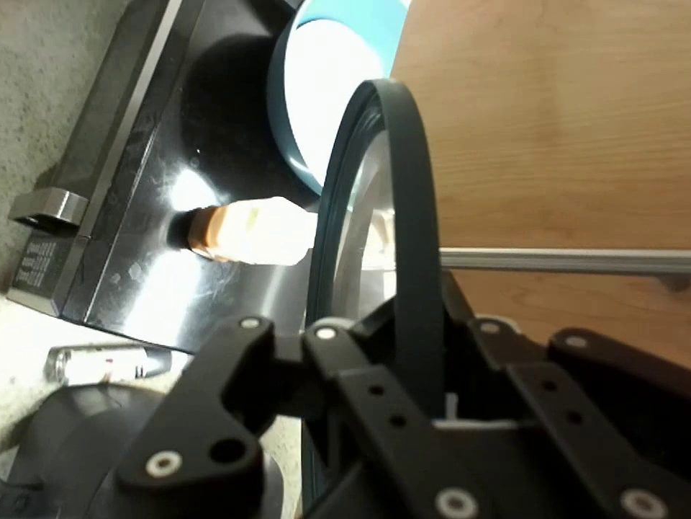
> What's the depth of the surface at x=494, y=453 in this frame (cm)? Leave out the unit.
9.1
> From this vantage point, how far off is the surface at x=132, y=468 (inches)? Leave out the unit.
3.2
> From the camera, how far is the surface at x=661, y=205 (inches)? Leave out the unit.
9.6
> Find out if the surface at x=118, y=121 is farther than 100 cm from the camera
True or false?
false
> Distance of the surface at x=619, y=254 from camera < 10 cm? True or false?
false
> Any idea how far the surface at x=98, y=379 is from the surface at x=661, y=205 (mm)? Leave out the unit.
778
